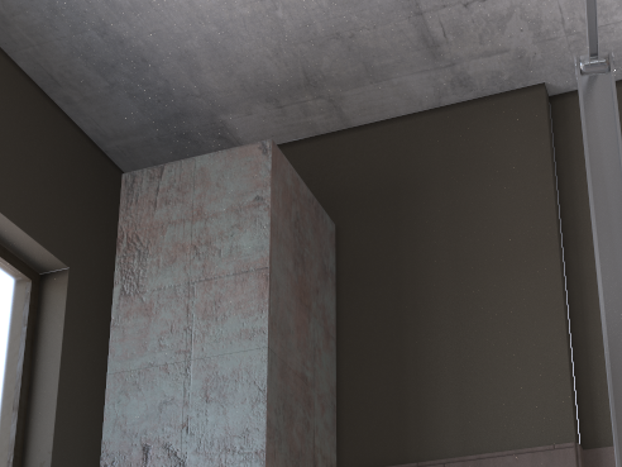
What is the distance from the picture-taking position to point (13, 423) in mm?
5427

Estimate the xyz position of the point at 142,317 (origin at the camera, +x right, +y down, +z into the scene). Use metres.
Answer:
(-0.77, 0.38, 5.12)

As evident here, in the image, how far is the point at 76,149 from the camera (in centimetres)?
620

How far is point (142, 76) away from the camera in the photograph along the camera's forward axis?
19.4 feet

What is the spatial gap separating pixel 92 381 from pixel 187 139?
146cm

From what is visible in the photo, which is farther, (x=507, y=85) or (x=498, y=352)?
(x=507, y=85)

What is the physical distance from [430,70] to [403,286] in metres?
1.11

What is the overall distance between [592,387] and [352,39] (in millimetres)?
2056

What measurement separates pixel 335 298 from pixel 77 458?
1.54 m

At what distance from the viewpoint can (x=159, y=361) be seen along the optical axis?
4965 mm

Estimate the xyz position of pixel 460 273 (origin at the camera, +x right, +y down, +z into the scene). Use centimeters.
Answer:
(74, 20, 554)

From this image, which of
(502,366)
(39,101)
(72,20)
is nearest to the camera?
(502,366)

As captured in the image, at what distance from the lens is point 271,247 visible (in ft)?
16.6

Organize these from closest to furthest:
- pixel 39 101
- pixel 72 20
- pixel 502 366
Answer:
pixel 502 366 < pixel 72 20 < pixel 39 101

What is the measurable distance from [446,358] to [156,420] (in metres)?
1.45

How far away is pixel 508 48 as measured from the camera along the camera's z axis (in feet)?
18.7

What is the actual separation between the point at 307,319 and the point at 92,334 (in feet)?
4.28

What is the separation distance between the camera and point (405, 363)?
5.41 meters

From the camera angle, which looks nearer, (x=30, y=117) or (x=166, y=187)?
(x=166, y=187)

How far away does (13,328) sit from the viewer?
5635 mm

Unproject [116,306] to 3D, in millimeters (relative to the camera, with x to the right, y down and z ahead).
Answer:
(-899, 344, 5213)

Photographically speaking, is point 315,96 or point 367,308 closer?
point 367,308

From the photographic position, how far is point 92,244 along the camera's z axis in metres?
6.14
